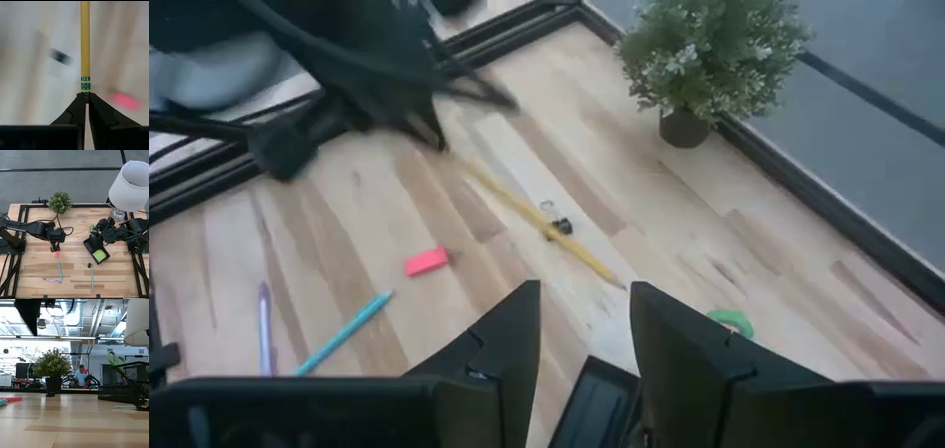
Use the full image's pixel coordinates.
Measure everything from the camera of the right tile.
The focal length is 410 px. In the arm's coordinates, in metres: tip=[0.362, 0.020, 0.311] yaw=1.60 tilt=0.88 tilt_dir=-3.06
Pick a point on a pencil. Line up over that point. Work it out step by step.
Pencil: at (541, 224)
Going straight down, the gripper lands at: (580, 412)
Error right in the image ≈ -0.042 m
Error up in the image ≈ 0.215 m
Image right, in the arm's axes = (cos(yaw), sin(yaw)) = (cos(1.60), sin(1.60)) = (-0.029, 1.000)
Image up, in the arm's axes = (-sin(yaw), cos(yaw)) = (-1.000, -0.029)
Move = error right · image right + error up · image up = -0.042 · (-0.029, 1.000) + 0.215 · (-1.000, -0.029) = (-0.214, -0.048) m
New position = tip + move = (0.362, 0.020) + (-0.214, -0.048) = (0.148, -0.028) m
Length of the move = √((-0.214)² + (-0.048)²) = 0.219 m
Lined up before moving (within 0.02 m)? 0.219 ≥ 0.02, so no
